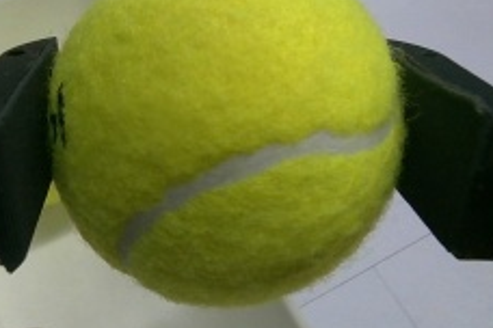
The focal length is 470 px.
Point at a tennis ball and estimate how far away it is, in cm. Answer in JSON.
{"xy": [225, 108], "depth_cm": 5.8}
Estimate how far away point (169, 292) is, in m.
0.07
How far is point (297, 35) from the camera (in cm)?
6.2
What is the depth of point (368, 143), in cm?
6.5
